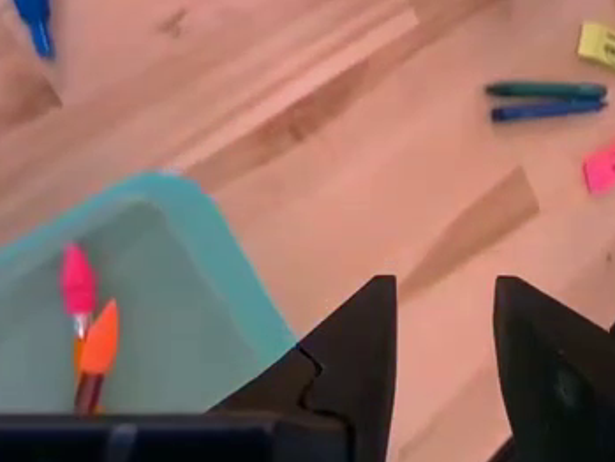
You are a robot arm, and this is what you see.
[request] i need the depth for the surface at x=78, y=126
a. 222mm
b. 117mm
c. 795mm
d. 420mm
[reply] a
[request] Estimate the distance from the camera to the surface at x=263, y=117.
a. 452mm
b. 246mm
[reply] b
[request] Find the distance between the surface at x=205, y=110 and the camera.
a. 237mm
b. 333mm
[reply] a
